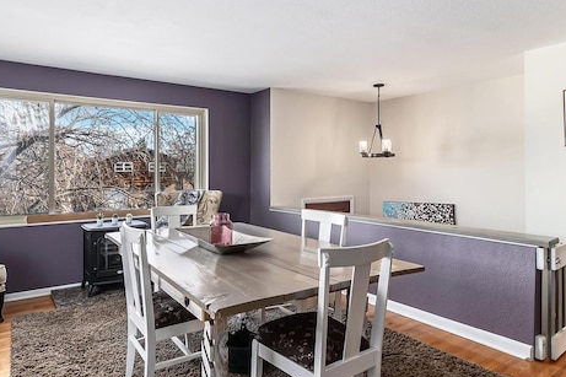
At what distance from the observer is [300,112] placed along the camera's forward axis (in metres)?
4.95

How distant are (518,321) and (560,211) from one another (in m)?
1.19

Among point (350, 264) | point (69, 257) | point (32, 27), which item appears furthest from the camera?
point (69, 257)

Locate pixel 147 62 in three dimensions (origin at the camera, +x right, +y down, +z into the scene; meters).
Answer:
(-1.31, -1.22, 3.47)

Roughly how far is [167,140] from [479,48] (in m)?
3.31

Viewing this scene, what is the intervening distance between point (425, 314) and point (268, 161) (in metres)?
2.42

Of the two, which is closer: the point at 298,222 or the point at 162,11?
the point at 162,11

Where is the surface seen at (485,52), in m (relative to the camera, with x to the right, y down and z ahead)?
(1.76, -1.21, 3.49)

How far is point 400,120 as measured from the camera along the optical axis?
558 centimetres

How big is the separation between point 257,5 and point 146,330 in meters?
2.03

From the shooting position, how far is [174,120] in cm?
448

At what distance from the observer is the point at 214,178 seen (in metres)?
4.73

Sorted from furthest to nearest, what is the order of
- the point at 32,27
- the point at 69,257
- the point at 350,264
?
the point at 69,257, the point at 32,27, the point at 350,264

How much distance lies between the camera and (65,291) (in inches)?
141

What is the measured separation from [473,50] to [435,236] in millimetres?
1678

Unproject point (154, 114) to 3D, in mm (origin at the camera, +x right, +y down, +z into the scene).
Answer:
(-1543, -877, 4293)

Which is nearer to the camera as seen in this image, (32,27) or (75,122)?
(32,27)

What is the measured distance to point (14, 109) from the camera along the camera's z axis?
3.42 metres

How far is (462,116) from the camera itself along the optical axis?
4.88 metres

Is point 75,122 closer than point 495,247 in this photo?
No

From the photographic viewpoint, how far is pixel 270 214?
4.65m

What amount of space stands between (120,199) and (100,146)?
63 cm

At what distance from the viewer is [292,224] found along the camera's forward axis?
4.30 meters
